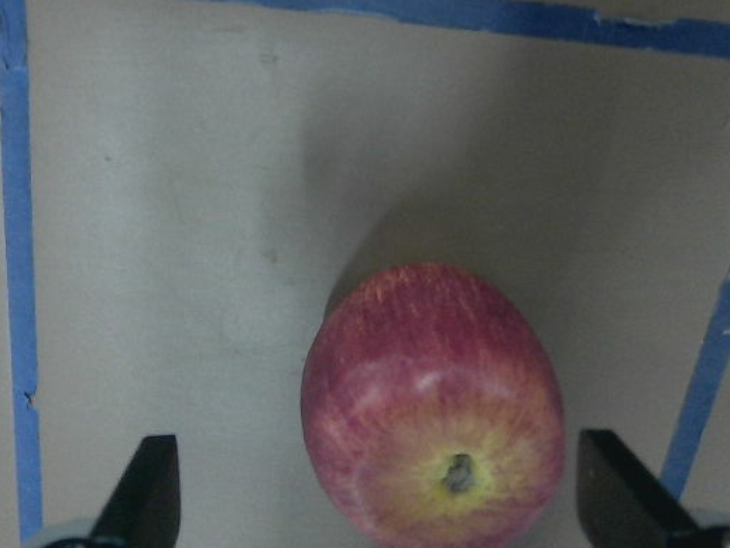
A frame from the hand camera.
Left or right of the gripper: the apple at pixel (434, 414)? The apple at pixel (434, 414) is positioned to the gripper's right.
